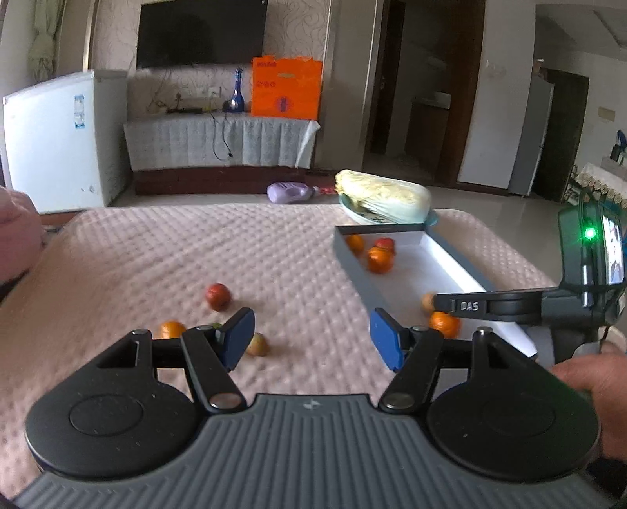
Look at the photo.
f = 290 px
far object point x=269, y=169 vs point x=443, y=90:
point x=443, y=90
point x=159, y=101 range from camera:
1.76 m
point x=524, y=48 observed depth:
1.84 m
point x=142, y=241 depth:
0.43 m
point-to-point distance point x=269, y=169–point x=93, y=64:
1.74 m
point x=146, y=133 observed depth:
1.52 m
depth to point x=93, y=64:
1.44 m
